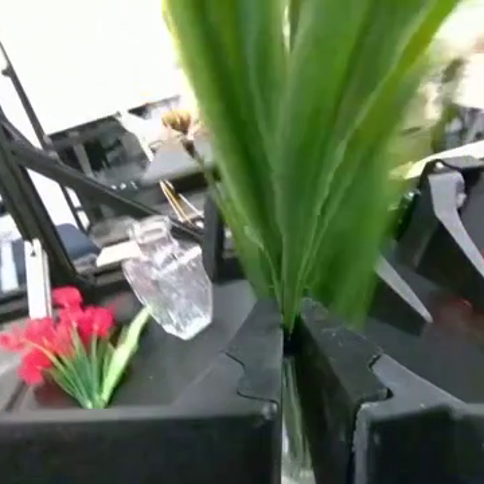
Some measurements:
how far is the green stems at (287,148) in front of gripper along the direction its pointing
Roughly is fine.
9 millimetres

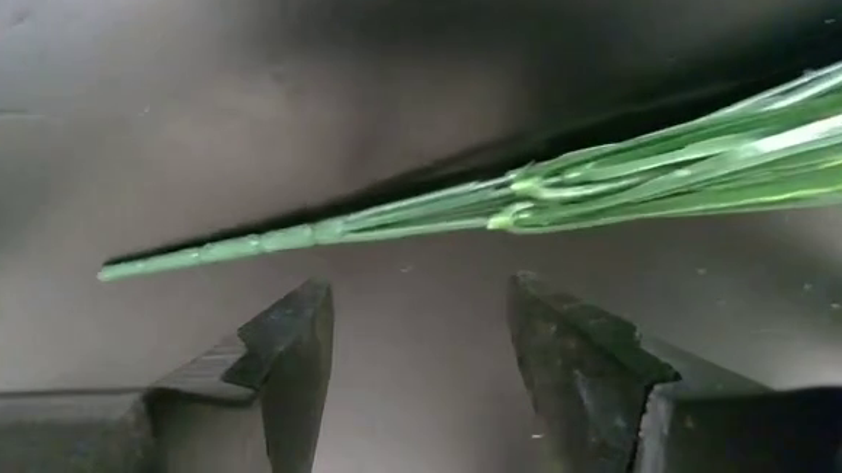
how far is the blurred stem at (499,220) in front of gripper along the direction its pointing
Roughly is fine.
17 millimetres

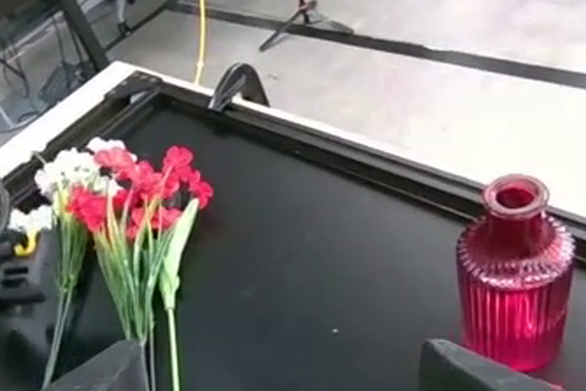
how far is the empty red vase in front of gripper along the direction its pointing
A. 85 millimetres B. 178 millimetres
B.

